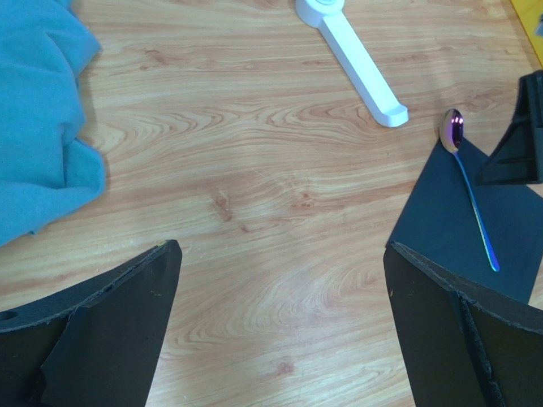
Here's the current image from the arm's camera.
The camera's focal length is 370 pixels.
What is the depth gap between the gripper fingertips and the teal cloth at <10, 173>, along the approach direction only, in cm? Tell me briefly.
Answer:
Close to 12.4 centimeters.
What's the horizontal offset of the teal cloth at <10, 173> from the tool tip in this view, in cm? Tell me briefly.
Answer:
Close to 21.8 centimeters to the left.
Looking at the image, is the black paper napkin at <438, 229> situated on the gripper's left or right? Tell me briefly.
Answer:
Right for the black paper napkin at <438, 229>.
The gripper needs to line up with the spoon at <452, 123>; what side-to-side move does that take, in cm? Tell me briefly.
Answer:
21.3 centimeters to the right, roughly.
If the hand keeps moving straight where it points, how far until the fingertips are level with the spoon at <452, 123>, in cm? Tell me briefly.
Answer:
About 29.9 centimeters.
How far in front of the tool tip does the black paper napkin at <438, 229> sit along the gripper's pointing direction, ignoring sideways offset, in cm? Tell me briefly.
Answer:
Looks like 18.2 centimeters.
